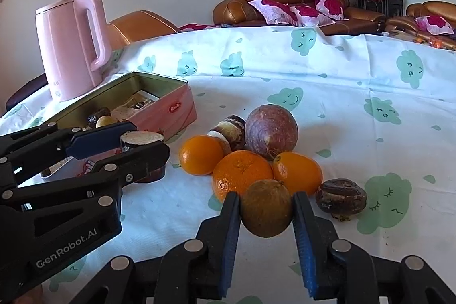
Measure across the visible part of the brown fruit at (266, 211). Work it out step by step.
Actual span ≈ 2.8 cm
Endpoints: (265, 179), (267, 237)
Span in the image = sqrt((267 - 265)^2 + (237 - 179)^2) = 58 px
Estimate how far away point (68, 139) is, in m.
0.13
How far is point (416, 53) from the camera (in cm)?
31.7
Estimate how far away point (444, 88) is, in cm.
29.7
